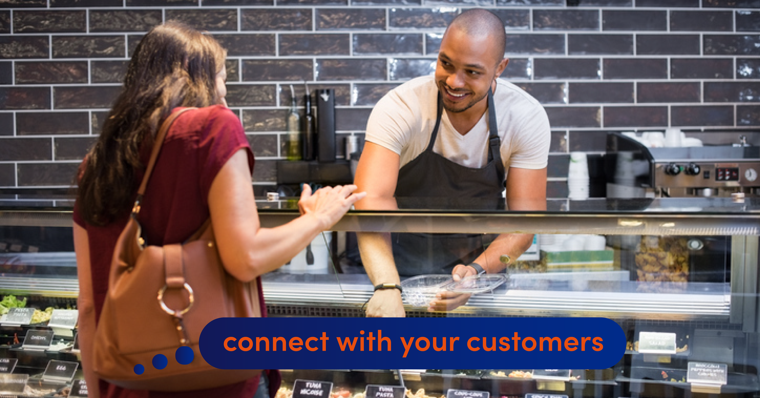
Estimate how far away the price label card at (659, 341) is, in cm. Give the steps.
Opposite edges: (638, 342), (676, 343)
True size ≈ 8.6 cm
Size in the image = sqrt((676 - 638)^2 + (343 - 342)^2) = 38 px
Focal length ≈ 640 px
Depth = focal length * true size / size in the image = 640 * 8.6 / 38 = 144.8 cm
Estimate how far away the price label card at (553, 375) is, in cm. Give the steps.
Opposite edges: (532, 374), (569, 375)
True size ≈ 8.3 cm
Size in the image = sqrt((569 - 532)^2 + (375 - 374)^2) = 37 px
Depth = focal length * true size / size in the image = 640 * 8.3 / 37 = 143.6 cm
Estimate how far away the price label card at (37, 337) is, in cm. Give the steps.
Opposite edges: (24, 339), (52, 339)
True size ≈ 7.3 cm
Size in the image = 52 - 24 = 28 px
Depth = focal length * true size / size in the image = 640 * 7.3 / 28 = 166.9 cm
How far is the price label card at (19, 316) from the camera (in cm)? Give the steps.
Opposite edges: (0, 318), (31, 317)
True size ≈ 8.2 cm
Size in the image = sqrt((31 - 0)^2 + (318 - 317)^2) = 31 px
Depth = focal length * true size / size in the image = 640 * 8.2 / 31 = 169.3 cm
